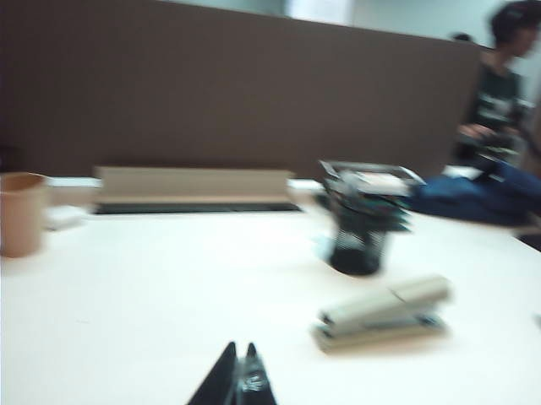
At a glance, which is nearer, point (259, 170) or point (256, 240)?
point (256, 240)

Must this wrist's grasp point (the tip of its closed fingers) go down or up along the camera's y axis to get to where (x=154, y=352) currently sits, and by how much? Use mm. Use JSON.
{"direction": "down", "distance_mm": 103}

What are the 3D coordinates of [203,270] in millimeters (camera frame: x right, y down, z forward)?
(-98, 88, 506)

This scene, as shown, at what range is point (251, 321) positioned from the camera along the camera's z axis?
0.42 metres

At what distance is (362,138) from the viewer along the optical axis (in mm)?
846

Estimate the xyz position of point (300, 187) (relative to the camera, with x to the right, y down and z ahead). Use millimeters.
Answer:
(52, -36, 870)

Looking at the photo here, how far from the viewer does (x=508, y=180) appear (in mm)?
743

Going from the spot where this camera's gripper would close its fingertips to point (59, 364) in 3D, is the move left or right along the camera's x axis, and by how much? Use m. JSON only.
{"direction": "left", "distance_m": 0.183}

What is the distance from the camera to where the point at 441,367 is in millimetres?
385

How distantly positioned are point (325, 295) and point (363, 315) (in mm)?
92

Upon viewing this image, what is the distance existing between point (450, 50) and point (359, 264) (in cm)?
56.3

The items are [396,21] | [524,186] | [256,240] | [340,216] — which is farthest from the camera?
[396,21]

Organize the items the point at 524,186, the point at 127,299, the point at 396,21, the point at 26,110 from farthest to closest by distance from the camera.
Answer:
the point at 396,21
the point at 524,186
the point at 26,110
the point at 127,299

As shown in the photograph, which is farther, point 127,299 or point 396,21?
point 396,21

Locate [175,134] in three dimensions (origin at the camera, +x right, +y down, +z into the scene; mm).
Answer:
(-196, -132, 735)

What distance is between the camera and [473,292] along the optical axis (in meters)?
0.53

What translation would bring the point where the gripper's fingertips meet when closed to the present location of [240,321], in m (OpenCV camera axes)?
(-0.031, 0.091, 0.323)

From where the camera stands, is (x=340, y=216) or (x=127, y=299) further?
(x=340, y=216)

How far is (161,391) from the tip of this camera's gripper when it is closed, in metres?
0.28

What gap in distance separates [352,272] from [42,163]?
580mm

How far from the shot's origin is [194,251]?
0.55 m

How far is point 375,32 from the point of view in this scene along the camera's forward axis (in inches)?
29.88

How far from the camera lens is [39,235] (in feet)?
1.66

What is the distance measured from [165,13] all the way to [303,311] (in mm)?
538

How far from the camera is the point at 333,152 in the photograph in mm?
839

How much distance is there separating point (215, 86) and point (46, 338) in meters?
0.51

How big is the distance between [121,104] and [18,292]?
381 mm
